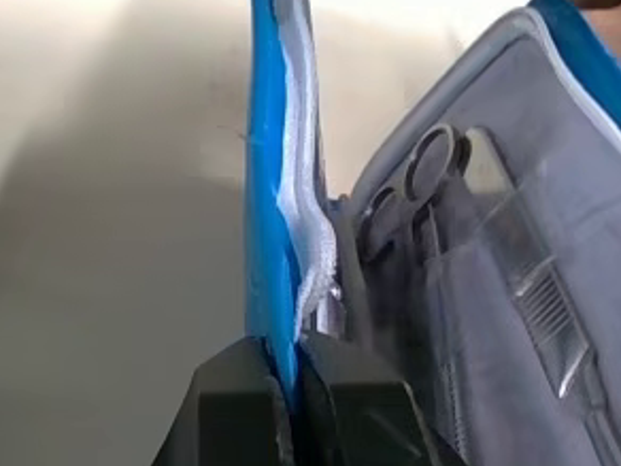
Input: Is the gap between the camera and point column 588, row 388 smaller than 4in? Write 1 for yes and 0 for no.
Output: 0
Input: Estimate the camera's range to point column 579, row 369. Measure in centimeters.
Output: 14.0cm
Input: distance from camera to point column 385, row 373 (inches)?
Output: 3.2in
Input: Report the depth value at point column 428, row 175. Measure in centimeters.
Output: 20.5cm
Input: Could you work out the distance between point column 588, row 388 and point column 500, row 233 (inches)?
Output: 1.8in
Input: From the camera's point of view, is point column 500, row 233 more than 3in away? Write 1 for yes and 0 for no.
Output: 1
